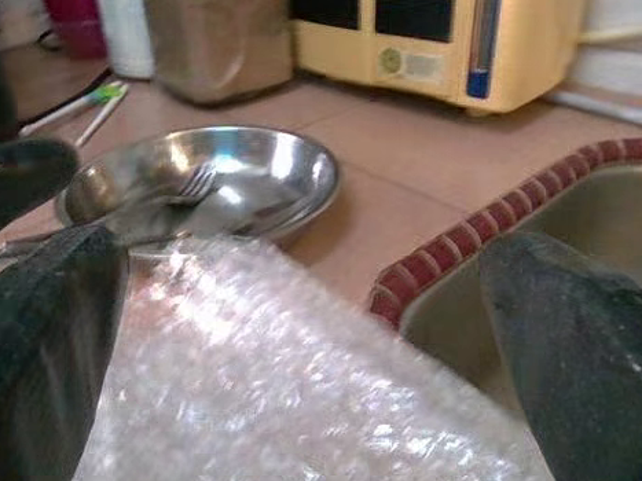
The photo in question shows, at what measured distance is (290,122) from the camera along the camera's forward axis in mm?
457

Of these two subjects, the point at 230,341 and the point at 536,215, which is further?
the point at 536,215

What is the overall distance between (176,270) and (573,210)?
27.9cm

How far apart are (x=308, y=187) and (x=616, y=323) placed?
27.0cm

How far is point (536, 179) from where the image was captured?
1.191ft

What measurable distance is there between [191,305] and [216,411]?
0.168 ft

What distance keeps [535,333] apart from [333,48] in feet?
1.424

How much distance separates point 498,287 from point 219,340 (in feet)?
0.408

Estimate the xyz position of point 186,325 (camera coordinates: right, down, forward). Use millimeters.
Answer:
(-52, 32, 207)

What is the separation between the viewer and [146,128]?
18.38 inches

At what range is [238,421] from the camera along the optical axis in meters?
0.171

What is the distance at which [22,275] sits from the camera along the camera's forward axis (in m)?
0.071

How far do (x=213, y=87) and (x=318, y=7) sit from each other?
114 mm

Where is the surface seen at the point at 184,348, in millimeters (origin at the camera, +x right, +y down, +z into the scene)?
(-50, 39, 199)

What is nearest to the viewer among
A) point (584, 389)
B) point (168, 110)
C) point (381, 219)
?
point (584, 389)

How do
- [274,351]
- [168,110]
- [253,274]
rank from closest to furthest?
1. [274,351]
2. [253,274]
3. [168,110]

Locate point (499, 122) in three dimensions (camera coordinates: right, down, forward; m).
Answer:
(0.137, -0.092, 0.437)

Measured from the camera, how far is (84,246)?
84 mm

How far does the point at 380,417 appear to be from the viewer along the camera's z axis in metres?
0.165

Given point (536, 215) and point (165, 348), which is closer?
point (165, 348)

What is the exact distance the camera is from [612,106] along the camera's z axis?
1.420ft

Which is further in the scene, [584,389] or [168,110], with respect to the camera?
[168,110]

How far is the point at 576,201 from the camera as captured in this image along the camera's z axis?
0.384 metres
